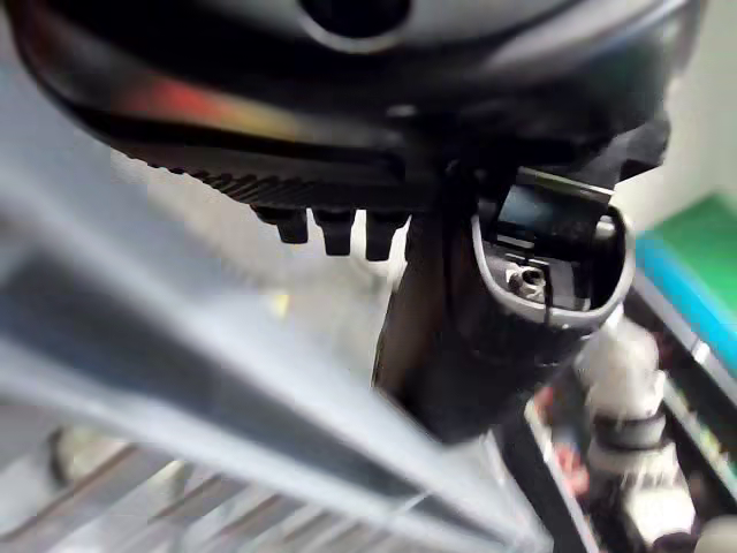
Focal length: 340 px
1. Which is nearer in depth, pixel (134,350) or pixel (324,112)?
Pixel (324,112) is in front.
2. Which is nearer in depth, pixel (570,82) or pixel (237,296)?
Pixel (570,82) is in front.
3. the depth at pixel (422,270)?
Roughly 71 mm from the viewpoint.
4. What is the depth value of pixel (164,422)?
Somewhere near 79 mm.
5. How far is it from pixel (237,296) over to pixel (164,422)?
Around 33 mm.
